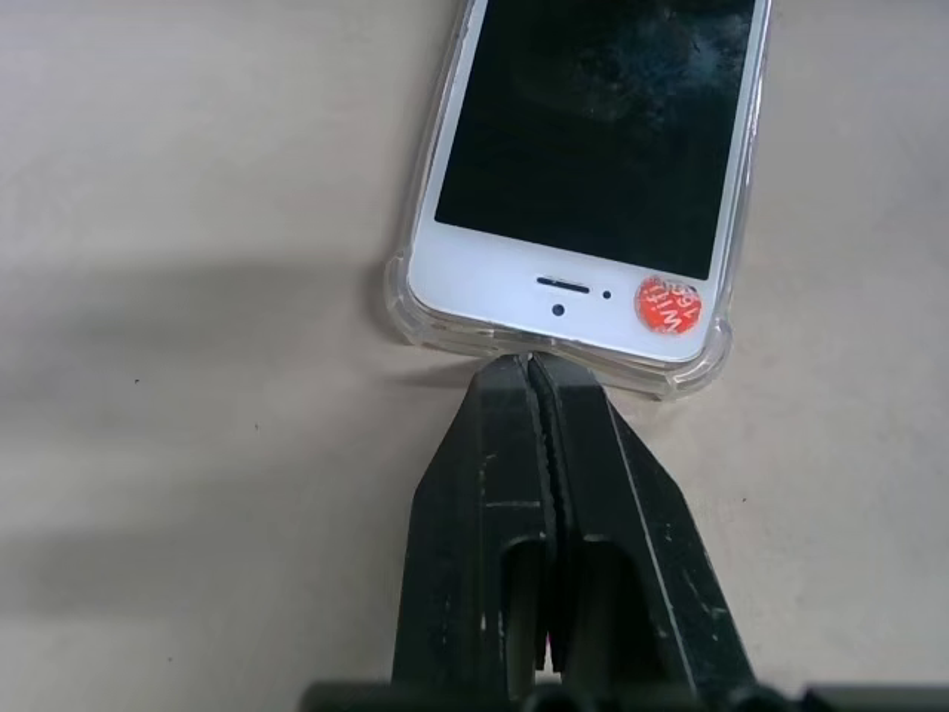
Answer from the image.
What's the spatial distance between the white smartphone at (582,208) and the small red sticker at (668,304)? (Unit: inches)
approximately 0.9 in
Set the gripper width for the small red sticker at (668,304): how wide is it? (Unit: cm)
approximately 1.2 cm
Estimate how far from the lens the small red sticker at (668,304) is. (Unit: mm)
approximately 104 mm
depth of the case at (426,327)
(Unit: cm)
approximately 10.3 cm
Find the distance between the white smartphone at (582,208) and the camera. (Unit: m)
approximately 0.105 m
